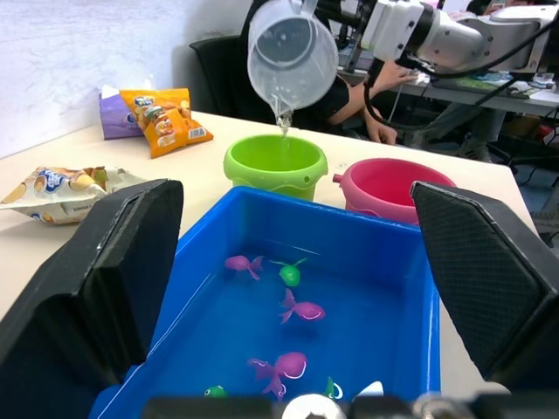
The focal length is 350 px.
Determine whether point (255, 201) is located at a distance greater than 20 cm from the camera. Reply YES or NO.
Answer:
YES
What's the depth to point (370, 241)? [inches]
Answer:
~12.1 in
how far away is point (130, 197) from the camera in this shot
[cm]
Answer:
~7.4 cm
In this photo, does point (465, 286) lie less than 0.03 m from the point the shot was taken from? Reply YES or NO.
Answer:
NO
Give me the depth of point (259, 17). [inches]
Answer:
~14.3 in
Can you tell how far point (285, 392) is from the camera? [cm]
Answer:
~22.9 cm
